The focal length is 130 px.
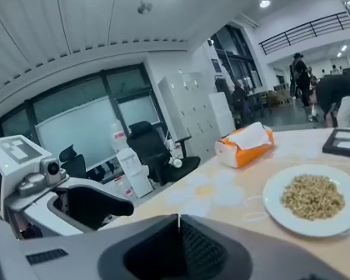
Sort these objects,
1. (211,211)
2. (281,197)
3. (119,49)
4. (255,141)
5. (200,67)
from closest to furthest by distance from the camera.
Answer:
1. (281,197)
2. (211,211)
3. (255,141)
4. (119,49)
5. (200,67)

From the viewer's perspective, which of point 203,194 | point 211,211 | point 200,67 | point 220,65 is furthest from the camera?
point 220,65

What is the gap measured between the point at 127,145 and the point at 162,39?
2508mm

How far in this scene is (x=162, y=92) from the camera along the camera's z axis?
2515 mm

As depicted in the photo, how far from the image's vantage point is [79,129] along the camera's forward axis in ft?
7.14

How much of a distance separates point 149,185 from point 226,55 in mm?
4623

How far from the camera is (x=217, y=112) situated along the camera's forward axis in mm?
2692

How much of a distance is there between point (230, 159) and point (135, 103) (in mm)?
2737

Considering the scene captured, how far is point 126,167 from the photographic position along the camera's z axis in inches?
72.96

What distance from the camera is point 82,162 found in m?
1.38

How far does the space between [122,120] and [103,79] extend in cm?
104.6

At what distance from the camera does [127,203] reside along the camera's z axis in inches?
5.91

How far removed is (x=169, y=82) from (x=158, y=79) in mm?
515

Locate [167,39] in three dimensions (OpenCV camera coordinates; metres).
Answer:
(-0.188, -2.371, 2.586)

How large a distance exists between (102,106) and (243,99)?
337.6 cm

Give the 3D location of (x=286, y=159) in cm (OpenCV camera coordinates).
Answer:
(26.1, 4.0, 22.9)

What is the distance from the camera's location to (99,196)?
0.15 m

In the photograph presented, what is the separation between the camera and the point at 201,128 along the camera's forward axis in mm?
2480

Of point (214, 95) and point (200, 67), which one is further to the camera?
point (200, 67)

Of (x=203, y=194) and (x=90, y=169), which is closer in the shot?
(x=203, y=194)

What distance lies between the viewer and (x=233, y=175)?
270mm

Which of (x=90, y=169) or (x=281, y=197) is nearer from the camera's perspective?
(x=281, y=197)

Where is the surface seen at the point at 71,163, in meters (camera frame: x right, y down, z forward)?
(-1.342, 0.278, 1.369)
